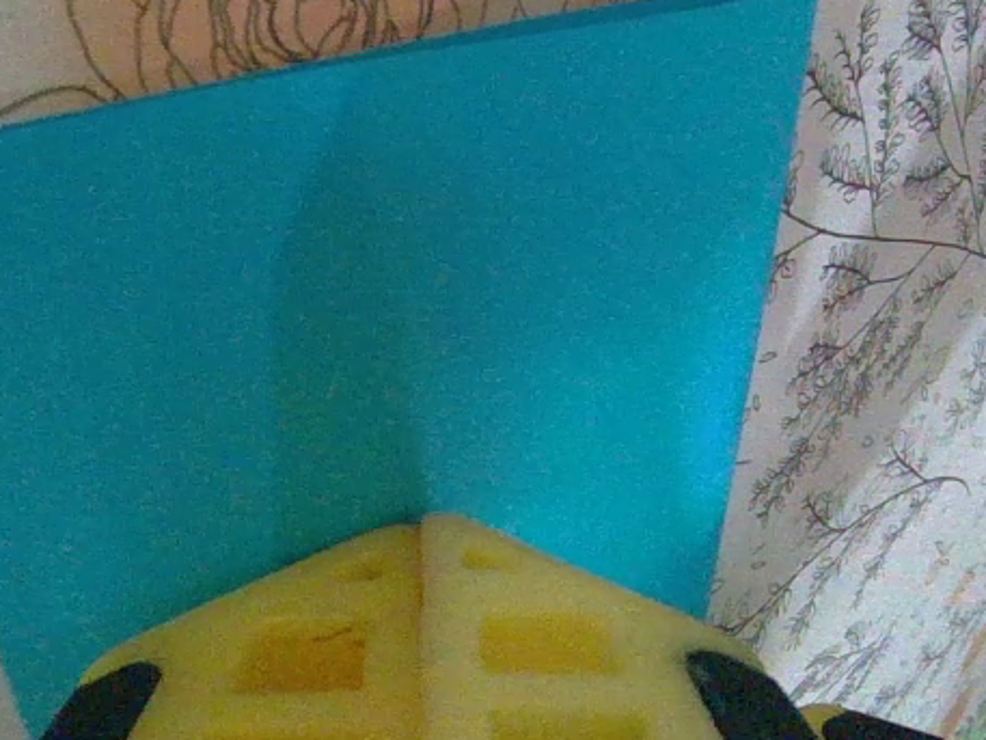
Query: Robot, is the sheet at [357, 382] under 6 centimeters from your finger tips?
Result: Yes.
